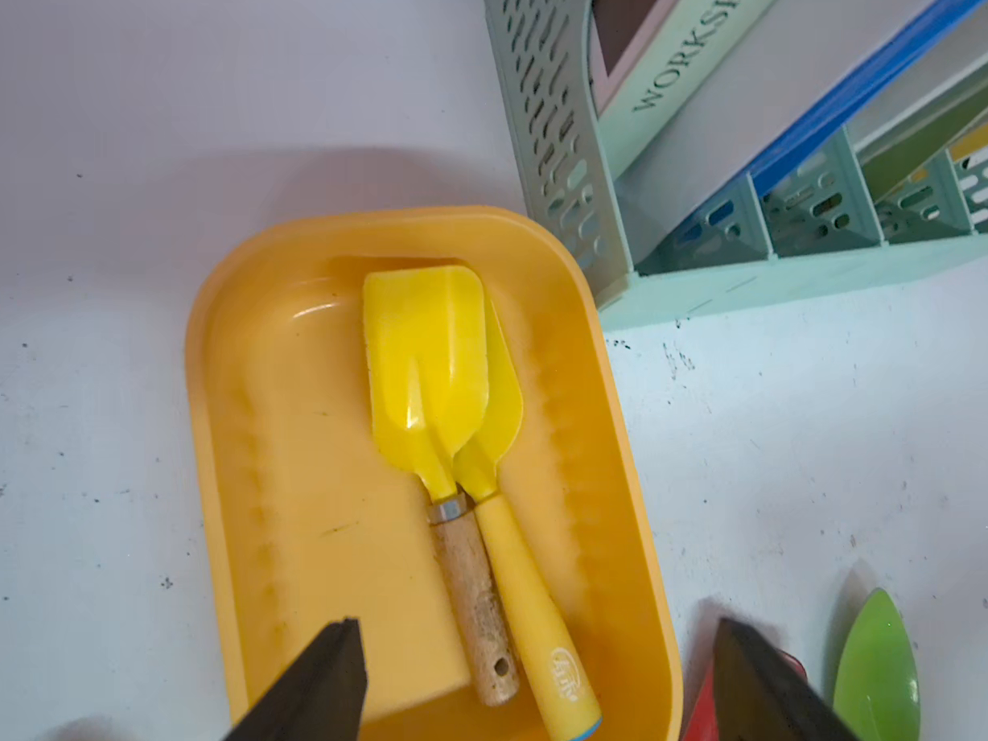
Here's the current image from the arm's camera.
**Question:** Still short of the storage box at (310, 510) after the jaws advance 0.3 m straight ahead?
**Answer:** No.

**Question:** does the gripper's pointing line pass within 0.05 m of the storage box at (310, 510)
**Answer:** No.

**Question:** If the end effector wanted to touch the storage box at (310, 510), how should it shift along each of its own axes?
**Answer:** Left by 0.102 m / down by 0.085 m / forward by 0.126 m.

